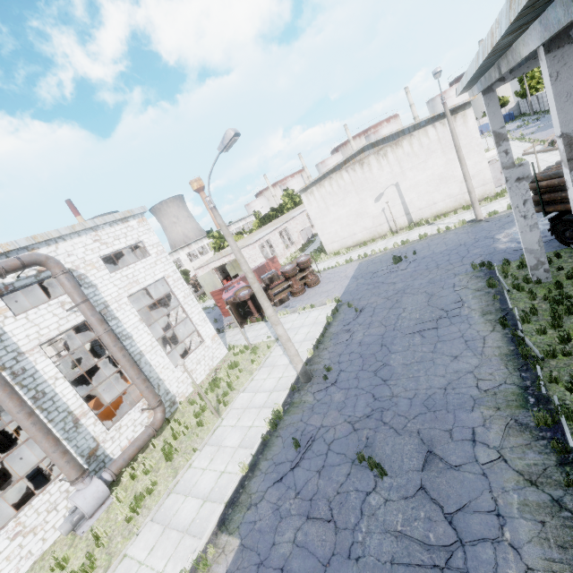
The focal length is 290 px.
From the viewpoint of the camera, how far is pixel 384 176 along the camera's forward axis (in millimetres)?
27312

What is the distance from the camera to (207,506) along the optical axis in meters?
9.44

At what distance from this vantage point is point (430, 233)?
23391mm

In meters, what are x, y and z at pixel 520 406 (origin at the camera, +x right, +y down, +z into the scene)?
(6.23, 3.18, 7.63)

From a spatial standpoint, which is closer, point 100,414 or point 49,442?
point 49,442

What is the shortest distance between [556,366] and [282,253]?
3730 cm

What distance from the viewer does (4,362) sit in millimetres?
11539

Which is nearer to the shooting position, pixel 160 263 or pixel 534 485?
pixel 534 485

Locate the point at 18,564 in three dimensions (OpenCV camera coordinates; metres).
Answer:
(-9.82, 10.18, 10.49)

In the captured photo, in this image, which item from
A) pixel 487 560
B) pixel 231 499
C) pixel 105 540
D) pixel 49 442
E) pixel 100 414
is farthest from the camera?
pixel 100 414

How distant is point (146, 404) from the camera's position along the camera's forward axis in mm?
15500

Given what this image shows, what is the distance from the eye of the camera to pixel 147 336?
54.1ft

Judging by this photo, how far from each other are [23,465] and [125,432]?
1091 cm

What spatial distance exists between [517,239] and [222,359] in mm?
19474

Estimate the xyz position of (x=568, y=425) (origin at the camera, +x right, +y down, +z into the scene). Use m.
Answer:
(6.61, 3.26, 6.70)

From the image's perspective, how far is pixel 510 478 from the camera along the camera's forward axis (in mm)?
6309

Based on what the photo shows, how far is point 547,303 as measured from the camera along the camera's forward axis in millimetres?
10492

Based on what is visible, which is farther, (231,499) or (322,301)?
(322,301)

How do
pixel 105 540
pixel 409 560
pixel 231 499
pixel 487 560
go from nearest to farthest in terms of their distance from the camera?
pixel 487 560 < pixel 409 560 < pixel 231 499 < pixel 105 540

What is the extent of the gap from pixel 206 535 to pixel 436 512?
21.0 feet

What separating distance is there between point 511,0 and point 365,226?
27.8 m

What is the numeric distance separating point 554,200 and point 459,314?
6.51 m

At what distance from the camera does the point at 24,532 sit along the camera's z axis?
10812 millimetres
